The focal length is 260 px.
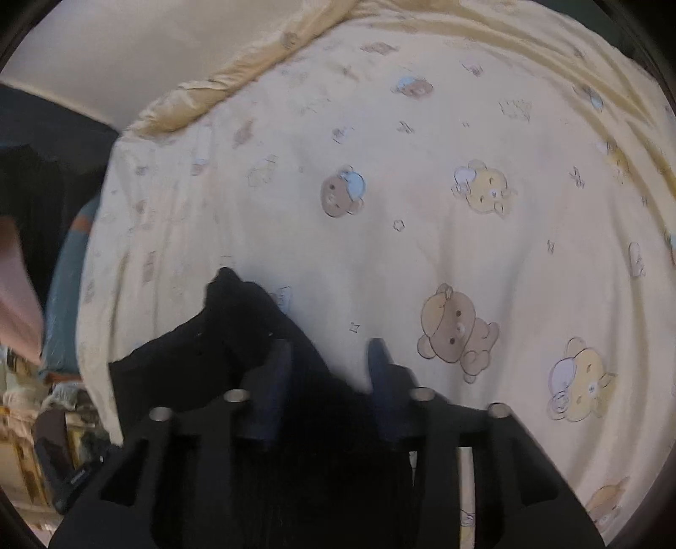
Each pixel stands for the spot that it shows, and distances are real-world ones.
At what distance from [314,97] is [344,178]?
0.664ft

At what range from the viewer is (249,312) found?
0.222 metres

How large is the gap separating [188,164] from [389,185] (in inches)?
18.89

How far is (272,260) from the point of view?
0.881 ft

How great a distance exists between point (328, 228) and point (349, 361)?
0.123 m

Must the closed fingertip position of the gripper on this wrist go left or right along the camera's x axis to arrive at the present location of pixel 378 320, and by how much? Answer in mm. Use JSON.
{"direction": "right", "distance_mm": 37}

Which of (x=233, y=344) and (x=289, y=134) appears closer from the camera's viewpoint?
(x=233, y=344)

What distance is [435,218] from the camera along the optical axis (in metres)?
0.196

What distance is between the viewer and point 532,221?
0.154 m

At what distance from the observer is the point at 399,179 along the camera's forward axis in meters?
0.222

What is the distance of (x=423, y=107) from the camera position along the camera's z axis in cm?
23.5

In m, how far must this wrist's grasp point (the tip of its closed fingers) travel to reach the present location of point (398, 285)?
0.091

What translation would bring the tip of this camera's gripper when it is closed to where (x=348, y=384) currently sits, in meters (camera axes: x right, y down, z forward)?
(0.014, 0.045, 0.064)

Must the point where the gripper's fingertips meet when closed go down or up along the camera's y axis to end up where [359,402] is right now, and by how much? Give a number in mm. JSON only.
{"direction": "down", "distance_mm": 55}

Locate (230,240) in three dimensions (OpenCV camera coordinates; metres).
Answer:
(-0.125, -0.051, 0.313)

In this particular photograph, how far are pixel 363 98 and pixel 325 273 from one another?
0.801 feet

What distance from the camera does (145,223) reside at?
1.602 ft

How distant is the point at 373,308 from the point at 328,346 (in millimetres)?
49

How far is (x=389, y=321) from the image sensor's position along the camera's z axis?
0.191 meters

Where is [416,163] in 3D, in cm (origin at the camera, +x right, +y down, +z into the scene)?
(8.2, -11.1, 21.9)

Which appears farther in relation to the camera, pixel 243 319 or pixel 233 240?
pixel 233 240

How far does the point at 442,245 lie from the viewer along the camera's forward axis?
7.37 inches

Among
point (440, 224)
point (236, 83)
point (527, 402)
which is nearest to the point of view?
point (527, 402)

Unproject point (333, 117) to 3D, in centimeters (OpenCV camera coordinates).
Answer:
(0.5, -21.5, 29.4)

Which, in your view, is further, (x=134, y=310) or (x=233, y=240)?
(x=134, y=310)

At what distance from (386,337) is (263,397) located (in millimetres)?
127

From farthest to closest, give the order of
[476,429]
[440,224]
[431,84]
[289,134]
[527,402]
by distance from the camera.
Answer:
1. [289,134]
2. [431,84]
3. [440,224]
4. [527,402]
5. [476,429]
